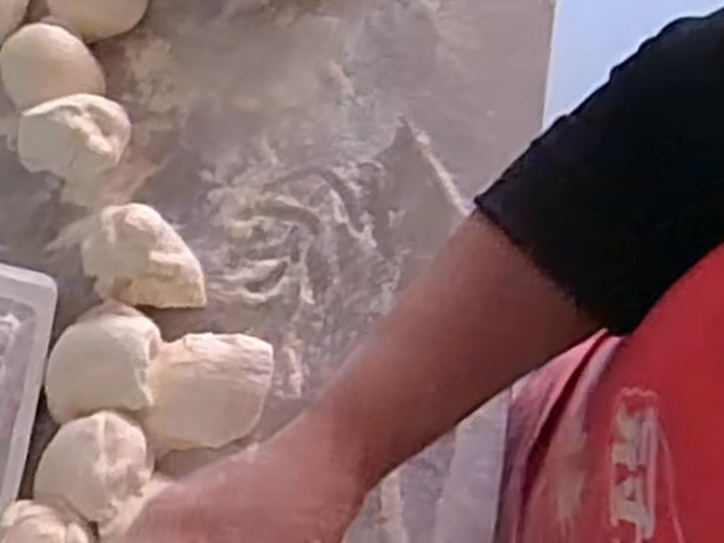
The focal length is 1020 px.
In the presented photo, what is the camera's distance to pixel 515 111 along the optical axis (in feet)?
2.149

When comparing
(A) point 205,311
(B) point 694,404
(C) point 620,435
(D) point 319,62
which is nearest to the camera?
(B) point 694,404

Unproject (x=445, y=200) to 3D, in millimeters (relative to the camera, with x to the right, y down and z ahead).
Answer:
(52, -44, 638)

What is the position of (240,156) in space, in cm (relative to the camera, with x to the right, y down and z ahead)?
(-7.7, -7.3, 64.3)

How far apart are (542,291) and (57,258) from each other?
0.323 metres

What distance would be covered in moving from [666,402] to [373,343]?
0.394ft

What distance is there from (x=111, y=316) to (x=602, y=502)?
0.307m

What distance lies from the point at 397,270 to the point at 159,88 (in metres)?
0.196

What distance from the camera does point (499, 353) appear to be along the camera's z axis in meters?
0.431

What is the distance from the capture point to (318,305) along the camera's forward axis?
0.618 m

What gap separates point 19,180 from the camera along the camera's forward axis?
2.088 ft

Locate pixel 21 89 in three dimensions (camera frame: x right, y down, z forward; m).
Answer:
(-0.210, -0.112, 0.620)

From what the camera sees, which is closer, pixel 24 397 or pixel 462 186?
pixel 24 397

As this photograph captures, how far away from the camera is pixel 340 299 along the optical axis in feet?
2.030

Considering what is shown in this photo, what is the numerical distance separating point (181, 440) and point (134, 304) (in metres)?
0.087

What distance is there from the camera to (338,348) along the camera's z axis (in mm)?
610

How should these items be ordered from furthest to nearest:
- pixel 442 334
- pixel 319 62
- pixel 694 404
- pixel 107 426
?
1. pixel 319 62
2. pixel 107 426
3. pixel 442 334
4. pixel 694 404

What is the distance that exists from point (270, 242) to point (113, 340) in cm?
12.3

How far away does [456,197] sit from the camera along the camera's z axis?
63.7 centimetres

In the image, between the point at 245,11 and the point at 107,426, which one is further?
the point at 245,11

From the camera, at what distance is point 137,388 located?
557 mm

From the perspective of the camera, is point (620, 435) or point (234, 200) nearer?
point (620, 435)

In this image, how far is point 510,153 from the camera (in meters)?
0.645
